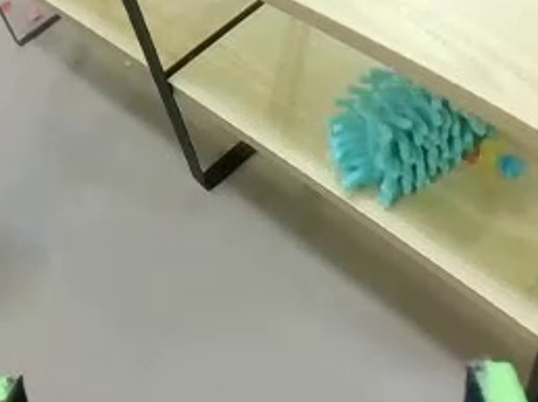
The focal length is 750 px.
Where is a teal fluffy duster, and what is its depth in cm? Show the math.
Pixel: (395, 136)
Edges: (339, 112), (444, 172)
Apparent size = sqrt((444 - 339)**2 + (172 - 112)**2) = 121 px
Real size ~ 9.0 cm
Distance = focal length * real size / apparent size = 750 * 9.0 / 121 = 55.8 cm
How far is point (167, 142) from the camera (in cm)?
84.9
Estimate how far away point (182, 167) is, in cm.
82.2
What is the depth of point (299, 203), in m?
0.757
